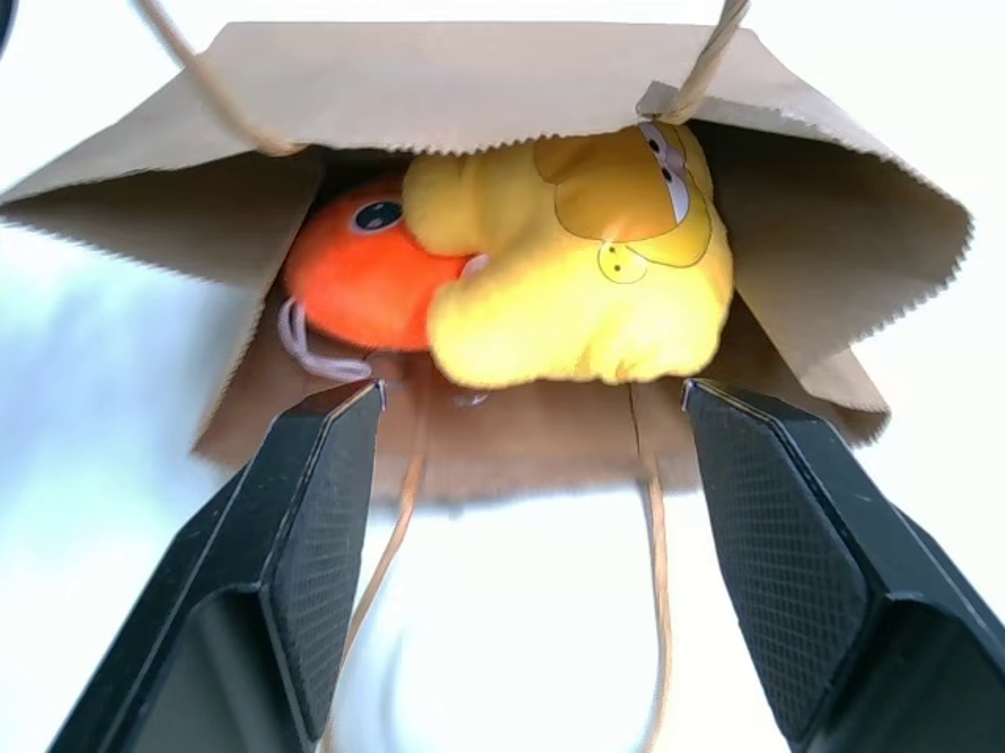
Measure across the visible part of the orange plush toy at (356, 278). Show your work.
Actual span: about 5.4 cm
Edge pixels: (309, 221), (414, 350)
Span in pixels = sqrt((414 - 309)^2 + (350 - 221)^2) = 166 px
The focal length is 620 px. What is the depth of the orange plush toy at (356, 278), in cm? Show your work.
Distance = focal length * actual span / span in pixels = 620 * 5.4 / 166 = 20.2 cm
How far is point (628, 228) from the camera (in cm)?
16.3
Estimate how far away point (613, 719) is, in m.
0.176
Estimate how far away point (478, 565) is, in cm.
20.6
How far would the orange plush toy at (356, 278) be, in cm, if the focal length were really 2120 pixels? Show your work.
Distance = focal length * actual span / span in pixels = 2120 * 5.4 / 166 = 69.0 cm
